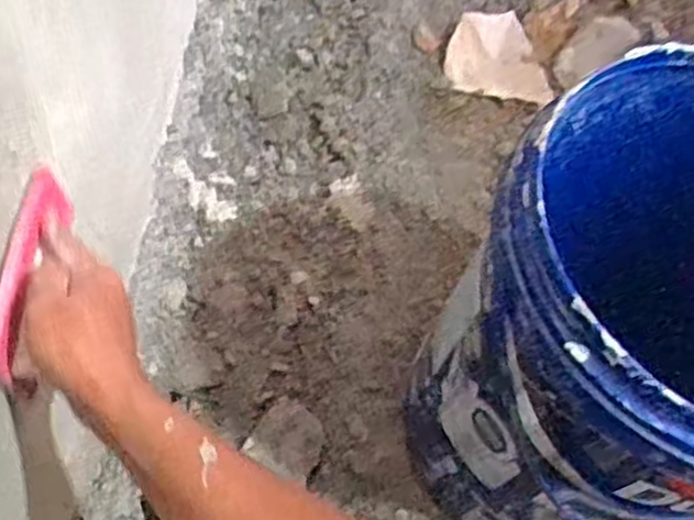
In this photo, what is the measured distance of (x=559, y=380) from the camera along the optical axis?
0.486m

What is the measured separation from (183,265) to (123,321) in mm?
392

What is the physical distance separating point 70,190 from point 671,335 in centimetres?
49.8

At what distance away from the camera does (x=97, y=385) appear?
1.426ft

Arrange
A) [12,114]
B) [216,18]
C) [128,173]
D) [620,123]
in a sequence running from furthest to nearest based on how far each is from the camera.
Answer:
[216,18] → [128,173] → [620,123] → [12,114]

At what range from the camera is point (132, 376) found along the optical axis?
44.7 cm

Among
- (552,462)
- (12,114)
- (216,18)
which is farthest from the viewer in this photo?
(216,18)

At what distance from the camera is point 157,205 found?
854 millimetres

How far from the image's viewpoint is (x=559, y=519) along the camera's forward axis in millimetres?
624

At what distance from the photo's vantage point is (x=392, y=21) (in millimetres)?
1087

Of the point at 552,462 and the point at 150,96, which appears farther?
the point at 150,96

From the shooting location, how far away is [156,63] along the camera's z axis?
0.812 m

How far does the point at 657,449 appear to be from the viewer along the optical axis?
46.2 cm

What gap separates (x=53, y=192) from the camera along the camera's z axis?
542 mm

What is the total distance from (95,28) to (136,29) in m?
0.112

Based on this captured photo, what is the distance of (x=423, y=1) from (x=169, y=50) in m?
0.409

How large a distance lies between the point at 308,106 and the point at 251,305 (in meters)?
0.308

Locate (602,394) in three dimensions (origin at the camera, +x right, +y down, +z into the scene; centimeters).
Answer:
(14.2, 7.6, 46.2)

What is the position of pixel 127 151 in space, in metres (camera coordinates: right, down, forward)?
(-0.204, -0.100, 0.732)

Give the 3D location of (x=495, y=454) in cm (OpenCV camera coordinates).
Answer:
(11.2, 14.9, 61.5)

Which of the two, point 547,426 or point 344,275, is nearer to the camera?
point 547,426

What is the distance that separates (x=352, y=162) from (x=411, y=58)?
18.2cm

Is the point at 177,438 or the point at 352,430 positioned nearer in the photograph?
the point at 177,438
